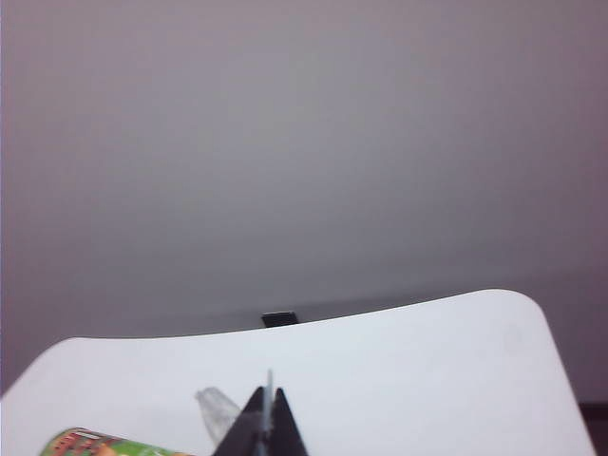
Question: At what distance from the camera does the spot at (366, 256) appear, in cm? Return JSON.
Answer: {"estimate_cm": 90.2}

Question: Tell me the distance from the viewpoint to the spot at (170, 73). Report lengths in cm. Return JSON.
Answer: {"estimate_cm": 75.7}

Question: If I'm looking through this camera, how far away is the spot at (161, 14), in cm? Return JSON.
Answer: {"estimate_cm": 70.5}

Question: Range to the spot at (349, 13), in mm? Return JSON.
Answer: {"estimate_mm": 653}

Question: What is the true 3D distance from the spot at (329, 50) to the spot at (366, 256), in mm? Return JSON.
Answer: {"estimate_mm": 413}

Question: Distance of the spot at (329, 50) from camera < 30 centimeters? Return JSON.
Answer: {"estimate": false}

